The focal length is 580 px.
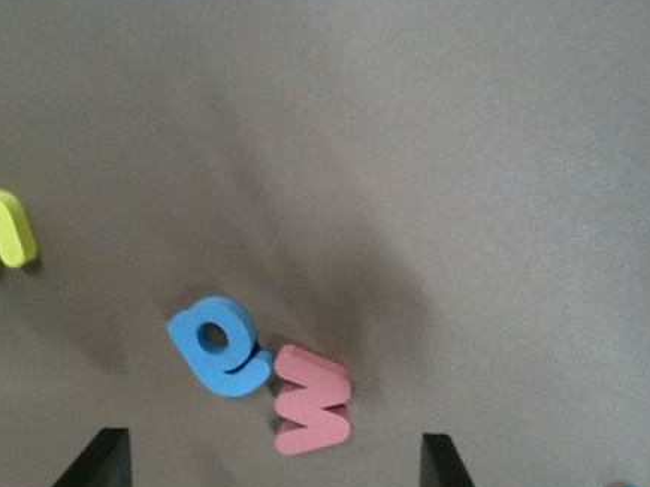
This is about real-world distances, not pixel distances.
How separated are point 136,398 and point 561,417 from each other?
0.460 ft

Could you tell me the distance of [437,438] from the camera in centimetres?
14.8

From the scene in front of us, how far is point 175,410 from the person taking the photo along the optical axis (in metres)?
0.197

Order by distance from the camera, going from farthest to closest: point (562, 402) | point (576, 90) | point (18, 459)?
point (18, 459) > point (562, 402) > point (576, 90)

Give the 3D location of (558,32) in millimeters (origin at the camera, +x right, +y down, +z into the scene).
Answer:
(63, -57, 157)

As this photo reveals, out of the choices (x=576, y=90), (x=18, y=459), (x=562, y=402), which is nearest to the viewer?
(x=576, y=90)

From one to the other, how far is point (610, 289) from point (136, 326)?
14.9 cm

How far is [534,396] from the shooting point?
0.598 ft

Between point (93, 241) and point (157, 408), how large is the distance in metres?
0.061

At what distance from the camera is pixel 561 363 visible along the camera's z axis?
0.179m

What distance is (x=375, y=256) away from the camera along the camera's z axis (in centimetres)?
17.7

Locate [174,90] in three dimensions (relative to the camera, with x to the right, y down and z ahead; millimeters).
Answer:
(-45, -46, 171)

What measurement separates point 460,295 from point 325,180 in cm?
5.4

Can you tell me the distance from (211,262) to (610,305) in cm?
12.2

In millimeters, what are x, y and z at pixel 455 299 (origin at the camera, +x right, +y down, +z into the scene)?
(40, 17, 178)

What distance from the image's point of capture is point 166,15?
0.167 meters

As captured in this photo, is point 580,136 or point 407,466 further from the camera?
point 407,466

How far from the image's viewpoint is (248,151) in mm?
173

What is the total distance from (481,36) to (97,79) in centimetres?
11.2

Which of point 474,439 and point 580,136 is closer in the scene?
point 580,136

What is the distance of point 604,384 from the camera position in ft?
0.587

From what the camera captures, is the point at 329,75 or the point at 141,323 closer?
the point at 329,75

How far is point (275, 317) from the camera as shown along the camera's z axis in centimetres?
18.5
